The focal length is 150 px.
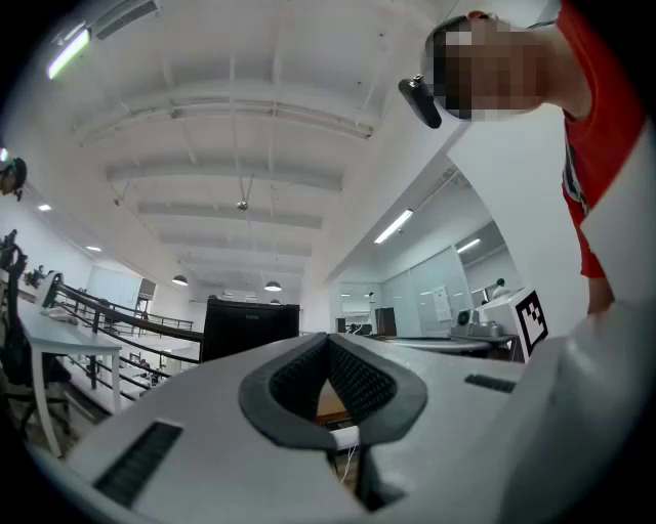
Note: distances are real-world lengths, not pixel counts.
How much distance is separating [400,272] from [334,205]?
8.245ft

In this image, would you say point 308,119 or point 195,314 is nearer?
point 308,119

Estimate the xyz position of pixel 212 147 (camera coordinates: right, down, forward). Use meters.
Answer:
(-1.975, -1.930, 1.948)

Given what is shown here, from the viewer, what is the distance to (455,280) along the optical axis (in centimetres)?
248.9

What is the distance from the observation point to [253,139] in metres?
1.98

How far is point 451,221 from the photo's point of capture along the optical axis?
2.59m

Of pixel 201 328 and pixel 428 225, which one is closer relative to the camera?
pixel 428 225

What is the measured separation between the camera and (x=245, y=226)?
13.342 ft

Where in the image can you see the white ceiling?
(247, 101)

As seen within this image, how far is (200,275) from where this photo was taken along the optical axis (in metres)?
5.98

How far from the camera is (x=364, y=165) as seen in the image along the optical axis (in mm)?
2020

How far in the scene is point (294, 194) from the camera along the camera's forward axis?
3.26m

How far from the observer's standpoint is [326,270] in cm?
345.7

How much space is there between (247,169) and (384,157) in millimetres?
2387

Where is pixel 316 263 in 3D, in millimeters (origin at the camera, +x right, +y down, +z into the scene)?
(-335, 114, 4520)

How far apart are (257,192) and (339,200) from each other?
5.946 ft

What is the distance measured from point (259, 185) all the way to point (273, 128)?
1.32 meters

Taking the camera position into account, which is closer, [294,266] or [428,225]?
[428,225]
